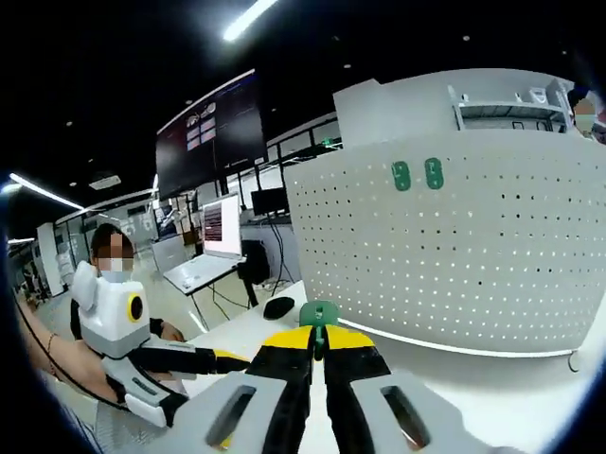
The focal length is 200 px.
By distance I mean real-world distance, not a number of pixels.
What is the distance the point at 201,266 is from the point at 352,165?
682 mm

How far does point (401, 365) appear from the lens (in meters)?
0.276

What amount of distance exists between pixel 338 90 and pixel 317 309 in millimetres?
3476

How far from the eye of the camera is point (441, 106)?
6.105 ft

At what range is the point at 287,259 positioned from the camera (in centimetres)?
246.9

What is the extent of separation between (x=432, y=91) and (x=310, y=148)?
2772 millimetres

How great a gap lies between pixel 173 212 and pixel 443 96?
5.670 metres

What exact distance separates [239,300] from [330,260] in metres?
2.139

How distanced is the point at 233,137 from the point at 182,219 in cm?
440.5

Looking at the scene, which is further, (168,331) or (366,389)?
(168,331)

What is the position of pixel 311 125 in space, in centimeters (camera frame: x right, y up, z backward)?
(-7.2, 228.5, -384.9)

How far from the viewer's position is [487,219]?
0.198 m

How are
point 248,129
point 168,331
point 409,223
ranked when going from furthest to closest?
point 168,331 → point 248,129 → point 409,223

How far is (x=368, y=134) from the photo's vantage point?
262.5cm

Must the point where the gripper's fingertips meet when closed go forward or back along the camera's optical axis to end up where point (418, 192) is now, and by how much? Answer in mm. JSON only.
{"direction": "forward", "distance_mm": 135}

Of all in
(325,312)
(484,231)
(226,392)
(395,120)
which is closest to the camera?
(226,392)

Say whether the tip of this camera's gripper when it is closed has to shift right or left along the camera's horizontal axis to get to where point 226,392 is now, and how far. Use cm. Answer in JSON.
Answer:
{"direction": "left", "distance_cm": 3.9}

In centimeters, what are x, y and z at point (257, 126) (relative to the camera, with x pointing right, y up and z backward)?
(-17.3, 32.0, -52.6)

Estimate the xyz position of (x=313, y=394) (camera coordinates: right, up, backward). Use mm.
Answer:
(-1, -270, -251)

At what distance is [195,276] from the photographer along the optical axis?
1.968ft

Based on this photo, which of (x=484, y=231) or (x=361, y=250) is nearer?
(x=484, y=231)

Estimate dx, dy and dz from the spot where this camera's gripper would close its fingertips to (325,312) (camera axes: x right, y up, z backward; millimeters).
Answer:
(-4, 2, 3)

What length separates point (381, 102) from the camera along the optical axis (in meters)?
2.362

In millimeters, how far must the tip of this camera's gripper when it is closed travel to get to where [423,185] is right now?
229

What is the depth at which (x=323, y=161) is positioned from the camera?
366 millimetres

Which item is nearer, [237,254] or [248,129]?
[248,129]

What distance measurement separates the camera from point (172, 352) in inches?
5.75
